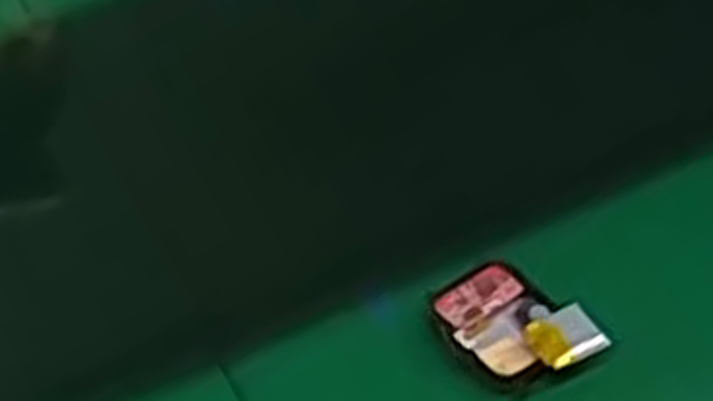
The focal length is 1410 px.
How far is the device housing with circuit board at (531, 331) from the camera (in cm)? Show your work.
Opposite edges: (469, 271), (561, 374)
Physical size ≈ 4.6 cm
Apparent size = √((561 − 469)² + (374 − 271)²) = 138 px
Depth = focal length × physical size / apparent size = 1410 × 4.6 / 138 = 47.0 cm
